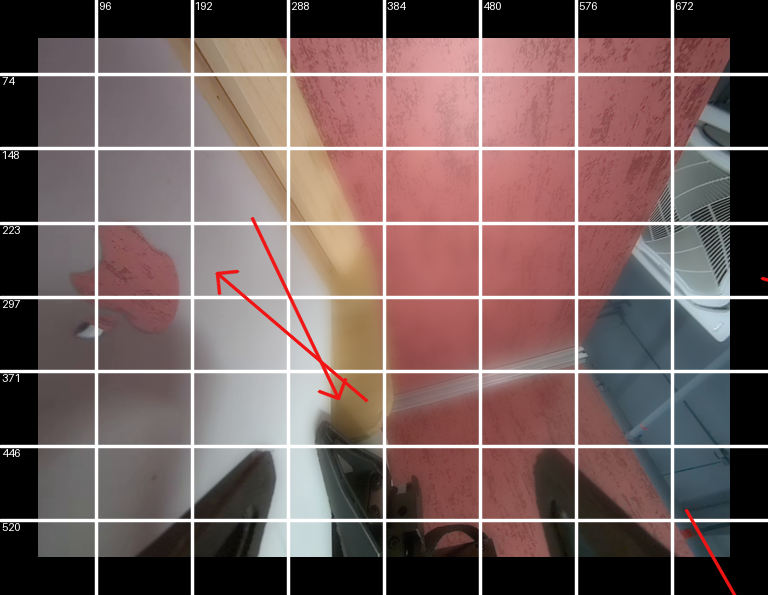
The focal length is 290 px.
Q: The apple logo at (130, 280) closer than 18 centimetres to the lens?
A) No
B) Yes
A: B
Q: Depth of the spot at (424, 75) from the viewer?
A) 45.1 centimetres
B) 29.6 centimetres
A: B
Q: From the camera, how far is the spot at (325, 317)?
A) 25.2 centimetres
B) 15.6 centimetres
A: A
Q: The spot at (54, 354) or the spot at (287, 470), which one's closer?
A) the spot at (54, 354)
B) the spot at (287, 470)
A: A
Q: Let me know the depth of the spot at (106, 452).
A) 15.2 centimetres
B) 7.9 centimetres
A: B
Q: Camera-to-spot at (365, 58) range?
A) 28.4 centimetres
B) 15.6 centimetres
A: A
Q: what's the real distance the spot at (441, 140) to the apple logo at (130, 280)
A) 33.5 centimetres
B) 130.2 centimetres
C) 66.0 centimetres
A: A
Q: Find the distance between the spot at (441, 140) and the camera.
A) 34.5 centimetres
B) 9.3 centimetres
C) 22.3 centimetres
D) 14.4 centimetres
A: A
